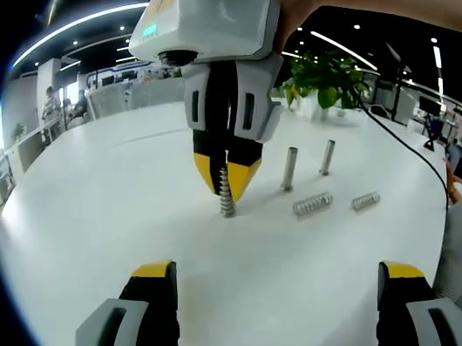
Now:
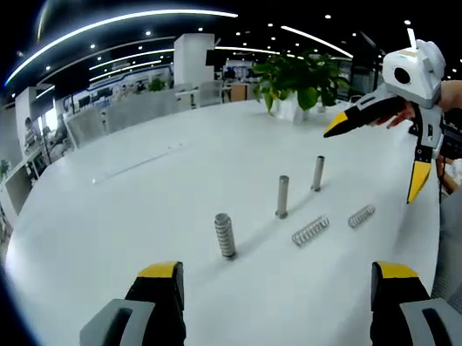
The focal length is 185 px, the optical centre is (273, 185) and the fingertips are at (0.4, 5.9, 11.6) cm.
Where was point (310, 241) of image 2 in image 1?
[311, 214]
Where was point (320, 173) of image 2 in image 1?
[329, 157]
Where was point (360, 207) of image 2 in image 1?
[365, 193]
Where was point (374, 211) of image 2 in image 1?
[379, 200]
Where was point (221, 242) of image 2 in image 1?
[223, 198]
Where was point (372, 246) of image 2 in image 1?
[374, 231]
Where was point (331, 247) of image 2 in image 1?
[332, 223]
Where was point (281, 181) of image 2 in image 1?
[289, 152]
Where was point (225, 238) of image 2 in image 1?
[227, 193]
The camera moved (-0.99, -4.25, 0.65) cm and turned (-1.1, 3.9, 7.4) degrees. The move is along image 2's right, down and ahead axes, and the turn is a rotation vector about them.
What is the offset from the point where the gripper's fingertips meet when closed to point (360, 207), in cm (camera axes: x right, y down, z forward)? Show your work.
Match in image 1: (365, 193)
Lens distortion: too large to triangulate
Estimated depth ≈ 26.8 cm
Right of the camera ≈ 13.8 cm
Down from the camera ≈ 3.5 cm
From the fingertips = (right, down, depth) - fingertips = (13.8, 3.5, 26.8) - (0.4, 5.9, 11.6) = (13.4, -2.4, 15.2) cm
If I closed now, would that point be between the fingertips? no
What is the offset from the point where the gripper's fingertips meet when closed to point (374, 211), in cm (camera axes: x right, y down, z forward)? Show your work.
Match in image 1: (379, 200)
Lens distortion: too large to triangulate
Estimated depth ≈ 25.4 cm
Right of the camera ≈ 15.7 cm
Down from the camera ≈ 4.0 cm
From the fingertips = (right, down, depth) - fingertips = (15.7, 4.0, 25.4) - (0.4, 5.9, 11.6) = (15.3, -1.9, 13.8) cm
If I closed now, would that point be between the fingertips? no
